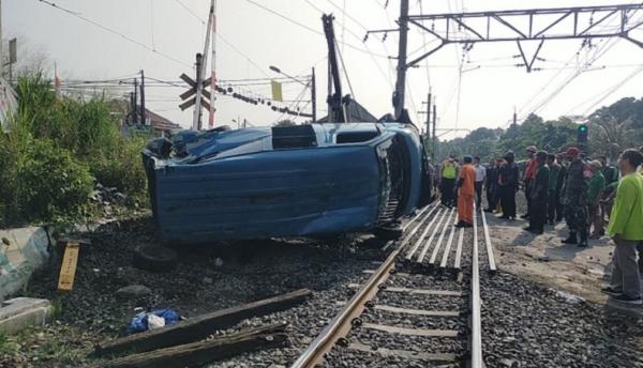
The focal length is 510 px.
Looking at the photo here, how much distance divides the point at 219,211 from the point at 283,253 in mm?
1334

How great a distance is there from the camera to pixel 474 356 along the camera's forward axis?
3533 millimetres

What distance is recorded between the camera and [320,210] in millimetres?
6656

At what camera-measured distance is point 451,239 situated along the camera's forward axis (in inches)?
378

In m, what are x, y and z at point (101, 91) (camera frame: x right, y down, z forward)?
(-3.89, -1.64, 9.06)

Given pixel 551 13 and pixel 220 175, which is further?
pixel 551 13

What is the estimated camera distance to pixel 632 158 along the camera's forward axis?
581 centimetres

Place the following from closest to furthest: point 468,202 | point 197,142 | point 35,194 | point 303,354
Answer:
point 303,354
point 35,194
point 197,142
point 468,202

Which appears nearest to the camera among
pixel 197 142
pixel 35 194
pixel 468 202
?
pixel 35 194

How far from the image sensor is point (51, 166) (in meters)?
6.25

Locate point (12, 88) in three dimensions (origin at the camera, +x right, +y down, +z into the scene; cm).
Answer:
(-477, -148, 791)

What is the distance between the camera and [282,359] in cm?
369

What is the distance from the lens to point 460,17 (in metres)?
16.4

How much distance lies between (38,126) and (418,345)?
648 centimetres

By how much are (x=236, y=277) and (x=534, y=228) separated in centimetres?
770

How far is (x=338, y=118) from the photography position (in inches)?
387

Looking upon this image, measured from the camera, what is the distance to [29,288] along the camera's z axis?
510cm

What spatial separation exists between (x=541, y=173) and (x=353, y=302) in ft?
24.8

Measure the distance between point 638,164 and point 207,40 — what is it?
10803 millimetres

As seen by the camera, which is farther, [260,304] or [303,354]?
[260,304]

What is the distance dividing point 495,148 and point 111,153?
65854 millimetres

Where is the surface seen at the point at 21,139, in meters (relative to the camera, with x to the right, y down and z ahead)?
(-3.61, -0.54, 6.18)

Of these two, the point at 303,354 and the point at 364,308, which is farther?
the point at 364,308
